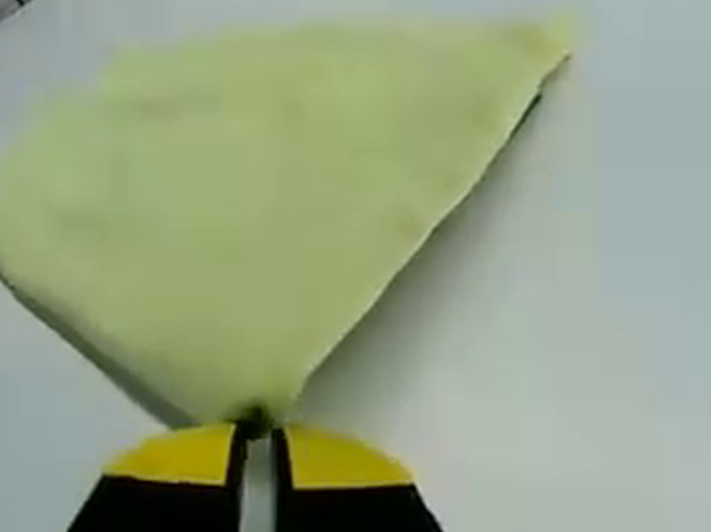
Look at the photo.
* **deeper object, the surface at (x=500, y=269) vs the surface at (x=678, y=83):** The surface at (x=678, y=83).
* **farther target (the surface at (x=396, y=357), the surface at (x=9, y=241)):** The surface at (x=9, y=241).
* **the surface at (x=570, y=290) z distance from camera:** 13.8cm.
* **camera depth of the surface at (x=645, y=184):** 15.1cm.
